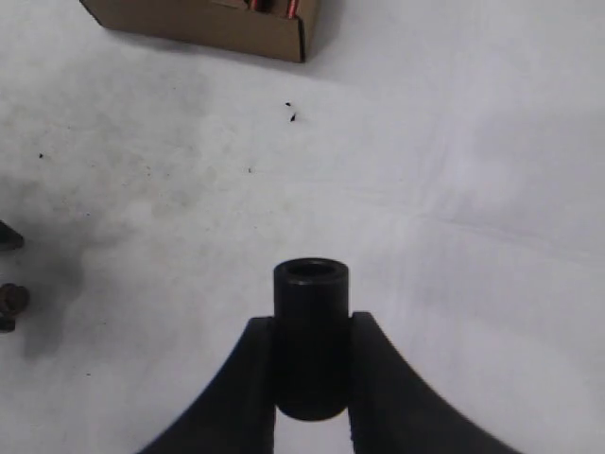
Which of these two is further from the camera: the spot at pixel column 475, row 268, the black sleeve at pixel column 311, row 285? The spot at pixel column 475, row 268.
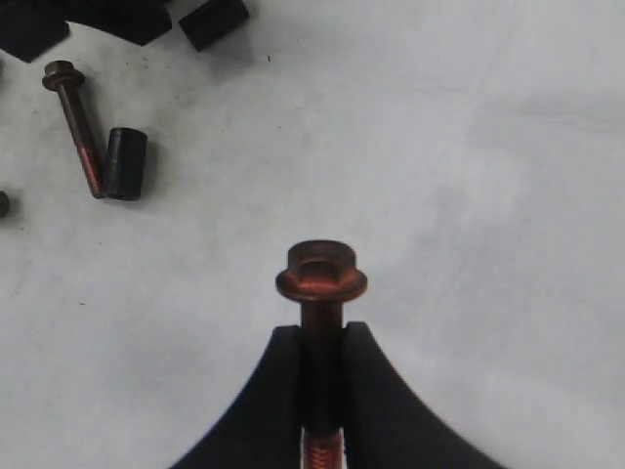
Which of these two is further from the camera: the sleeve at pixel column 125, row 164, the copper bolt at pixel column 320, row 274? The sleeve.
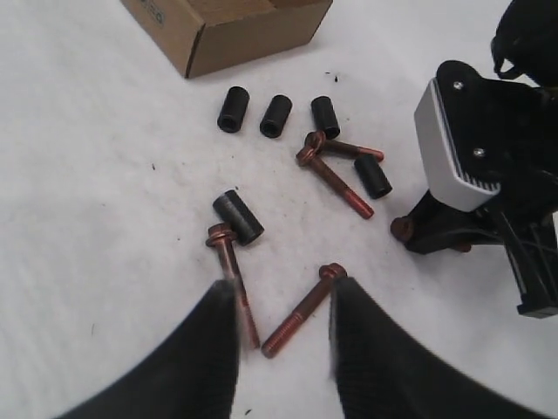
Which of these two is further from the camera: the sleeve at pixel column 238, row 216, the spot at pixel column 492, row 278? The spot at pixel column 492, row 278.
